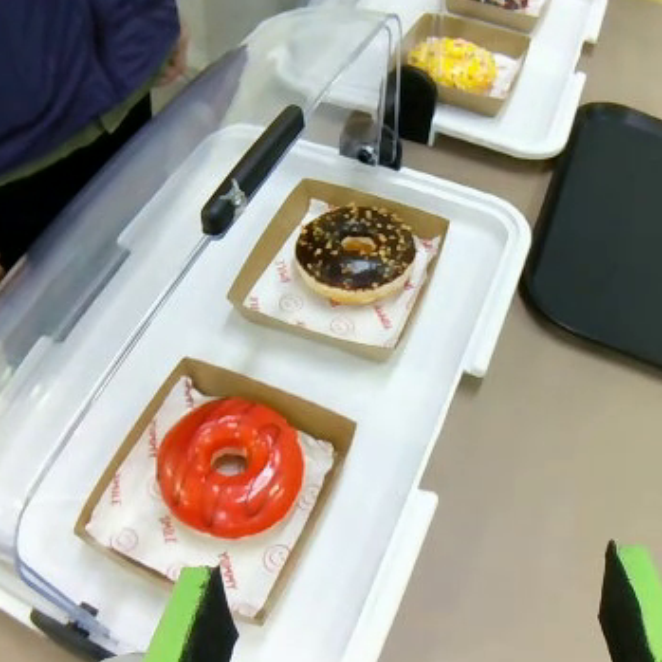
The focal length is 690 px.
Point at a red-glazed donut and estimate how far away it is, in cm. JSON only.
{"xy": [220, 505], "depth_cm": 39.5}
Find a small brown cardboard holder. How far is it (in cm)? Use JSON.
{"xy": [317, 422], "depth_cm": 44.5}
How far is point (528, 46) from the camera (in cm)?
73.2
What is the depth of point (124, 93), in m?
0.642
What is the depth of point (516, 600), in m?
0.411
